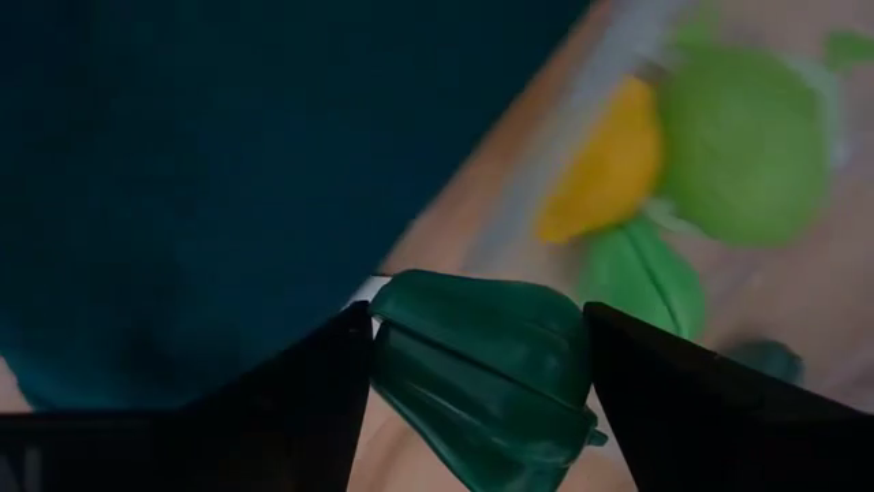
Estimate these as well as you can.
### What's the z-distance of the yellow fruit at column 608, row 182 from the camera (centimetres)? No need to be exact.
The camera is 14cm from the yellow fruit at column 608, row 182.

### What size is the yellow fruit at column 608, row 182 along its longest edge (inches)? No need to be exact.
Around 2in long.

